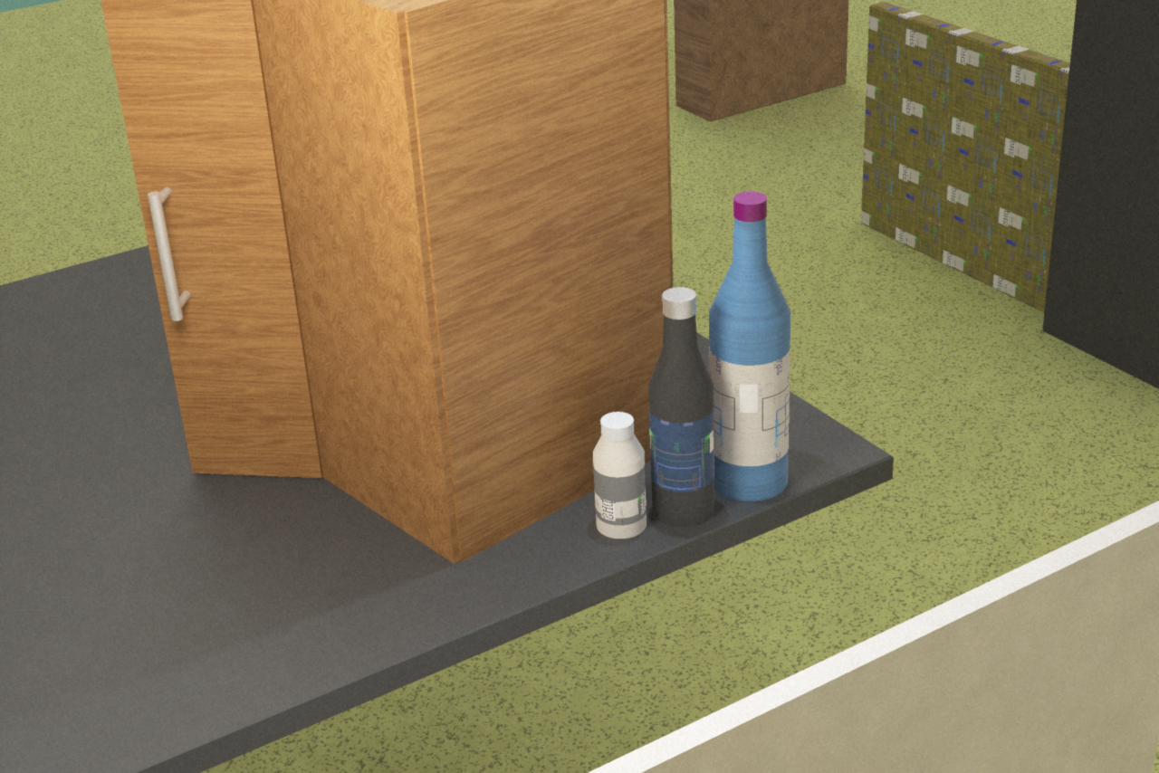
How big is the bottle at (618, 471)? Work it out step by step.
Actual size ≈ 12.2 cm
Edge pixels: (617, 412), (621, 537)
Size in the image = sqrt((621 - 617)^2 + (537 - 412)^2) = 125 px
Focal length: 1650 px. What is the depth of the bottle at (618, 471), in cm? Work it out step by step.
Depth = focal length * actual size / size in the image = 1650 * 12.2 / 125 = 161.0 cm
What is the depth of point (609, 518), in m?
1.54
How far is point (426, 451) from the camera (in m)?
1.49
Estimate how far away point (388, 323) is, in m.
1.46
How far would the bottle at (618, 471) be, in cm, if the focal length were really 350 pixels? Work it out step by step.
Depth = focal length * actual size / size in the image = 350 * 12.2 / 125 = 34.2 cm
